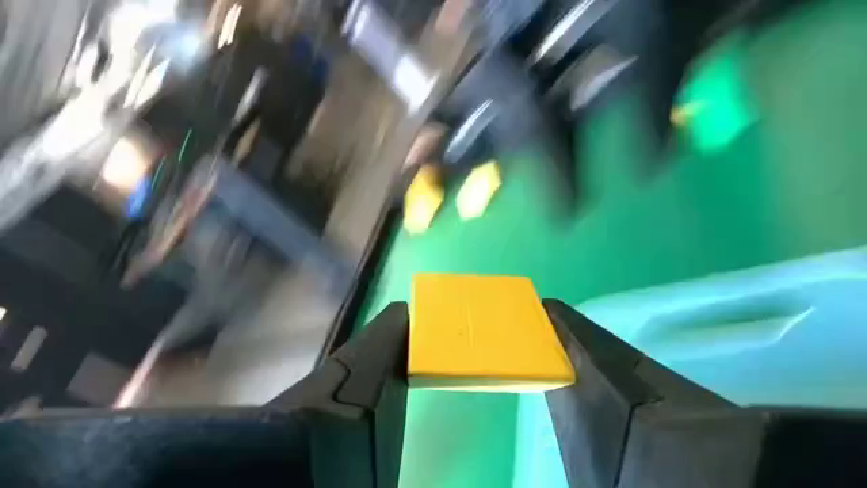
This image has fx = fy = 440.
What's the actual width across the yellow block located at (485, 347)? 3.0 centimeters
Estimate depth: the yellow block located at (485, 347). 8.4 centimeters
